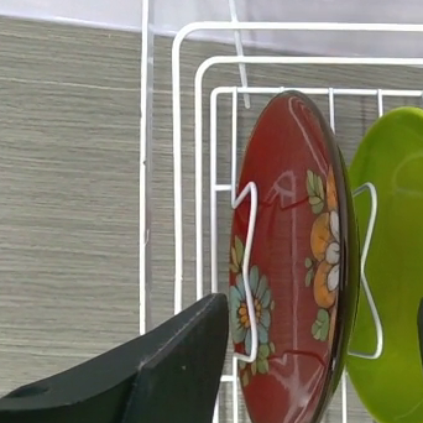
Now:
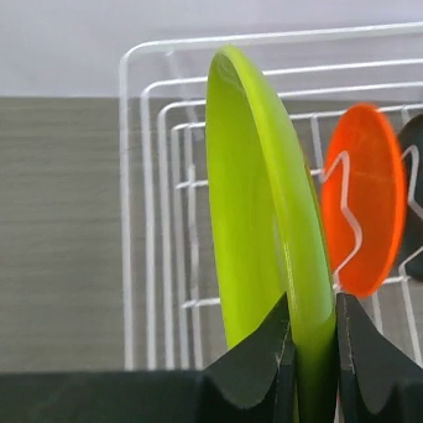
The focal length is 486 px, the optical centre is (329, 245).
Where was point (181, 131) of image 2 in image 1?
[224, 97]
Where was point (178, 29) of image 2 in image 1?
out of view
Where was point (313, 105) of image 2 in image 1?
[420, 76]
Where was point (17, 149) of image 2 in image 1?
out of view
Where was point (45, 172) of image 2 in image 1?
[20, 141]
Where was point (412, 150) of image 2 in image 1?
out of view
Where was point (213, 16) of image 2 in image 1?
out of view
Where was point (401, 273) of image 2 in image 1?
out of view
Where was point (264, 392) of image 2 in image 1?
on the gripper
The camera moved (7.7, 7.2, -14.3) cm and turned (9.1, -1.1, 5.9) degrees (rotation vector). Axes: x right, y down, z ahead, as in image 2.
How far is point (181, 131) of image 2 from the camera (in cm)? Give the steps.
Match in image 1: (224, 97)
Lens distortion: small
Corrected for the turn = (224, 97) rotated by (-9.1, 1.1, -5.9) degrees = (227, 189)
Disparity in y = 189 − 131 = 58 px
Pixels from centre = 189 − 245 = -56 px
Depth = (focal length × move down − pixels from centre × move ahead) / disparity = (486 × 7.2 − (-56) × (-14.3)) / 58 = (3499.2 − 800.8) / 58 = 2698.4 / 58 = 46.5 cm
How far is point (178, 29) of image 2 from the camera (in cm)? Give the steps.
Match in image 1: out of view, so can't triangulate
Depth ≈ 39.5 cm
